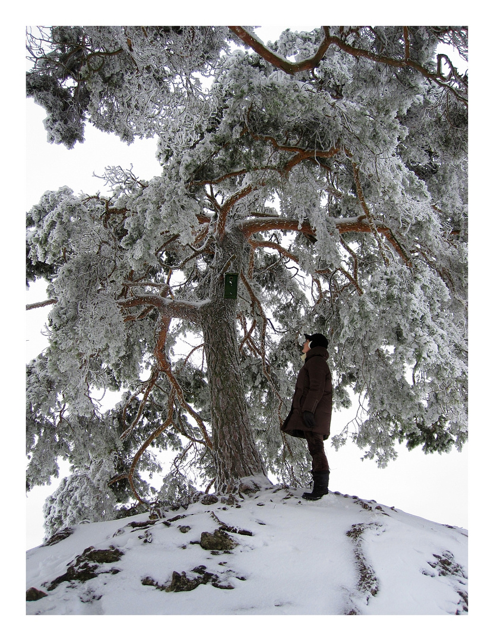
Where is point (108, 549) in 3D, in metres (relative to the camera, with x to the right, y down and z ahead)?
(-0.89, 1.47, 2.98)

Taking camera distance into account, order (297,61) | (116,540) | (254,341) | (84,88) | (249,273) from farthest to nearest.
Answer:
(254,341)
(249,273)
(84,88)
(297,61)
(116,540)

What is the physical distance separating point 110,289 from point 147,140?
5.95ft

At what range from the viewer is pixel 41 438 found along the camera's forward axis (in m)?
5.58

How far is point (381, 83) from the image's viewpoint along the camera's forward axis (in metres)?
4.15

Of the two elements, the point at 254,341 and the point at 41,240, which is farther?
the point at 254,341

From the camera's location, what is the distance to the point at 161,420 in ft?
24.3

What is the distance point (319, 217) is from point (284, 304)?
127 inches

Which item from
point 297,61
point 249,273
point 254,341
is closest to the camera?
point 297,61

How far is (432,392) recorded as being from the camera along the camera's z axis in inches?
171

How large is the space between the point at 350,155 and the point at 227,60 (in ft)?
4.13

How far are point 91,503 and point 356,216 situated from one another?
5.08 meters

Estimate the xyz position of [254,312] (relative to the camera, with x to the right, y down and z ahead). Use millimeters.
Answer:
(98, -106, 6129)

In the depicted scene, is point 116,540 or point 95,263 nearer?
point 116,540

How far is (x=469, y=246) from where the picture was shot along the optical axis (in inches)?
144

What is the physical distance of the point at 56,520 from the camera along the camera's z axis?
6652 millimetres

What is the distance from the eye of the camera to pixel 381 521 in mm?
3373

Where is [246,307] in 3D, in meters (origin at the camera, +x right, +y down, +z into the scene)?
(0.00, -0.17, 6.28)

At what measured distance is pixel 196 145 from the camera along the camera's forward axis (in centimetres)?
355

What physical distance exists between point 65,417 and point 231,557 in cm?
374

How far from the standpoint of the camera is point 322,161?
3947 millimetres

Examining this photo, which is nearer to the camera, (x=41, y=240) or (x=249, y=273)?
(x=41, y=240)

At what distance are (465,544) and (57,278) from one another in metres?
3.81
